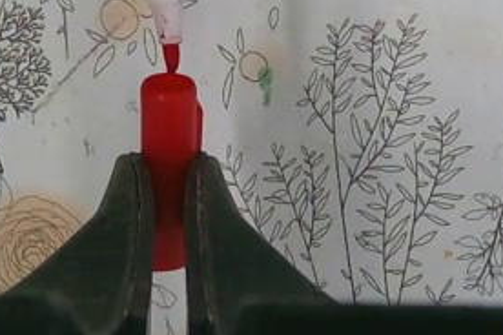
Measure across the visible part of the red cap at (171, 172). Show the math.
Real span ≈ 4.0 cm
Edge pixels: (171, 73), (171, 270)
Span in pixels = 270 - 73 = 197 px
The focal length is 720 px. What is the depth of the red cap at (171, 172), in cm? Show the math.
Distance = focal length * real span / span in pixels = 720 * 4.0 / 197 = 14.6 cm
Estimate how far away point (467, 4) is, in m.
0.19
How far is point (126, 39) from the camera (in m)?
0.21
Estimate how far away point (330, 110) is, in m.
0.20
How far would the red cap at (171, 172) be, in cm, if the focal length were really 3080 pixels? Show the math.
Distance = focal length * real span / span in pixels = 3080 * 4.0 / 197 = 62.5 cm
